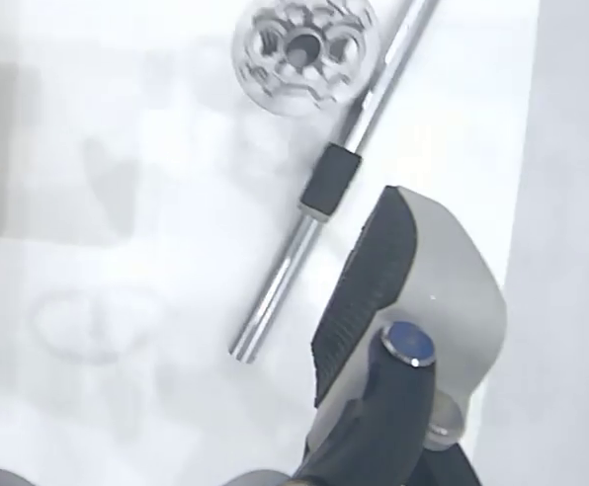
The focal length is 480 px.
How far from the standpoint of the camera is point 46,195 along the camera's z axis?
27.3cm

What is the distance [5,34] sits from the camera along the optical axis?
251 mm

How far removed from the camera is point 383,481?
0.076 m

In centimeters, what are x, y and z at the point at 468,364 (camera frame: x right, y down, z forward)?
(2.7, 1.9, 9.0)

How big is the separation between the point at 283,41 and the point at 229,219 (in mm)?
109

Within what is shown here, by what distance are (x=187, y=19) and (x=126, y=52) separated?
0.133 ft

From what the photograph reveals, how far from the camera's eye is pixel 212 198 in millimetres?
273

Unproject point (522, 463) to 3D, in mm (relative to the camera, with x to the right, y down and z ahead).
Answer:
(336, 334, 894)

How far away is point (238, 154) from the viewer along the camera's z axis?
0.269 m

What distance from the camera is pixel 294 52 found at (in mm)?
204

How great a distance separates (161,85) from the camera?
0.260 metres

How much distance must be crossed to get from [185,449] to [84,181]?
0.172 metres

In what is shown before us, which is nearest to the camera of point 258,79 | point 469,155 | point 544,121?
point 258,79

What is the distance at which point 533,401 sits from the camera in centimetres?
88.1

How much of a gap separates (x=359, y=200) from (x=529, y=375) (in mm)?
714

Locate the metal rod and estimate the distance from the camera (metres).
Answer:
(353,155), 0.249 metres

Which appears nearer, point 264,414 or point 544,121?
point 264,414
